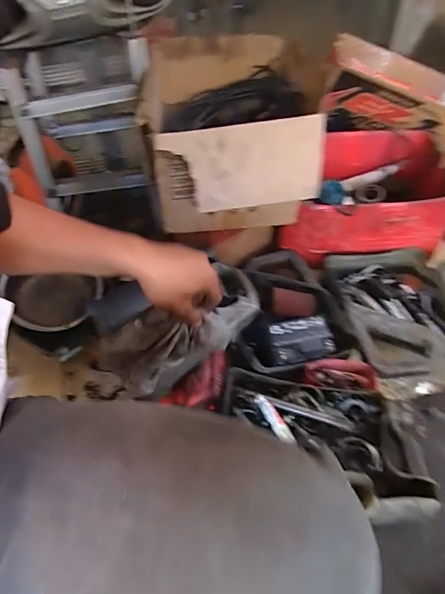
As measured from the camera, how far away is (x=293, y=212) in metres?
0.767

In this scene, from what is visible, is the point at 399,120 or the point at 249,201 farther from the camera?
the point at 399,120

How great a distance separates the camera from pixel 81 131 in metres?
1.060

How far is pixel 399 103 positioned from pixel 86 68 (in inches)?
34.74

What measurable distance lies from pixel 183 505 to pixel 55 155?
100.4 cm

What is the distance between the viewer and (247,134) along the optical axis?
23.49 inches

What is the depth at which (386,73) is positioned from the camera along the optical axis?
1193mm

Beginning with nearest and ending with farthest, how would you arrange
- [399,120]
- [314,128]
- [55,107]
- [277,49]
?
1. [314,128]
2. [55,107]
3. [277,49]
4. [399,120]

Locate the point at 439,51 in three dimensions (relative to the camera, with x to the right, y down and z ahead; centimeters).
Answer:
(70.8, -81.8, 131.5)

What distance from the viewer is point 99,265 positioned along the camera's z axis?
428 mm

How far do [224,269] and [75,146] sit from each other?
0.672 metres

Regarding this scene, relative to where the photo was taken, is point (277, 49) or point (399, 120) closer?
point (277, 49)

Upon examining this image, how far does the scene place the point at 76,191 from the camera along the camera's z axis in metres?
0.899

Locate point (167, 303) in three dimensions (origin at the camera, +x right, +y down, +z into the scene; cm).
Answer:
(-6.7, 0.5, 46.0)

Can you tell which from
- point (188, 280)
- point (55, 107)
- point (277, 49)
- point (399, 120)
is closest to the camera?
point (188, 280)

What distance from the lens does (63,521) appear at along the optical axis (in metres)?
0.255

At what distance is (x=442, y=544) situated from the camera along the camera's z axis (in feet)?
2.121

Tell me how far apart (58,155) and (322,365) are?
2.783ft

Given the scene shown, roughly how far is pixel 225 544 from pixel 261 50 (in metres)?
0.958

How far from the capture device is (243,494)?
224mm

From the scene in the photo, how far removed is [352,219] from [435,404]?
390 mm

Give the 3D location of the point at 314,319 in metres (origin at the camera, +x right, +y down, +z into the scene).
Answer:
(0.168, 0.037, 0.761)

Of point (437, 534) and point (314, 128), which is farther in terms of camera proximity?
point (437, 534)
